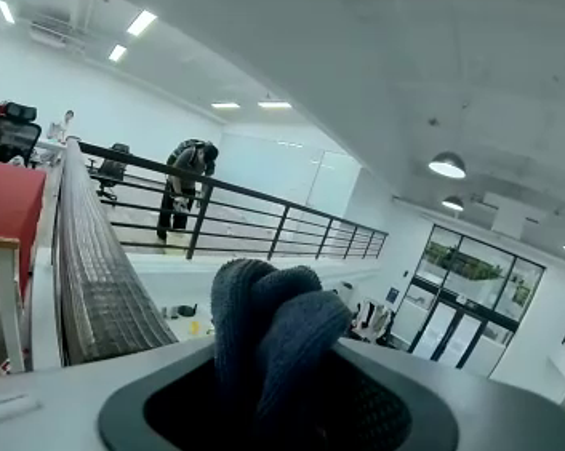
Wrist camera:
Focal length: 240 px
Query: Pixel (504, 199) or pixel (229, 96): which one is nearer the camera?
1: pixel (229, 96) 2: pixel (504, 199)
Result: 2
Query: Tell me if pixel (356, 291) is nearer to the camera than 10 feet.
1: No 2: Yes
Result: 1
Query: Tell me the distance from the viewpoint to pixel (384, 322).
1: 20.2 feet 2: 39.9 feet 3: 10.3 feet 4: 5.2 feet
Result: 1
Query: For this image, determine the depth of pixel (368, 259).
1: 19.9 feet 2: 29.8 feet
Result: 1
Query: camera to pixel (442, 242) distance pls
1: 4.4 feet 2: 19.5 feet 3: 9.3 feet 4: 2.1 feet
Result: 2
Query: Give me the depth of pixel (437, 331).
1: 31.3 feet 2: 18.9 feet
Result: 2
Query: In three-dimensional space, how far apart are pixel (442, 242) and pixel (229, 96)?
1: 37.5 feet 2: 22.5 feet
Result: 2
